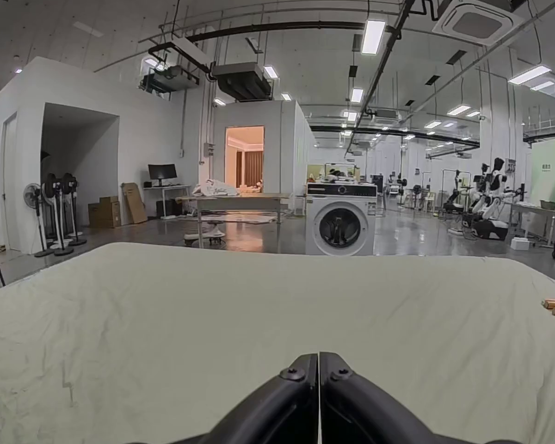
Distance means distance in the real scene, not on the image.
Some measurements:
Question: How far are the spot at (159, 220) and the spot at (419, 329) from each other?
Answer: 6.29m.

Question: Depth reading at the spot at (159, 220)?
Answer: 5.92m.

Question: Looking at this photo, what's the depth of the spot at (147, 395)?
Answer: 0.31m.

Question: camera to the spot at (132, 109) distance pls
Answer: 5.17m.

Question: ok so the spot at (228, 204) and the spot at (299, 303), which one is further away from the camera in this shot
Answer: The spot at (228, 204).

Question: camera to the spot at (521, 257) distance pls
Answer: 2.59m.

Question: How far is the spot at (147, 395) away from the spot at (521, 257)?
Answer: 4.30m.

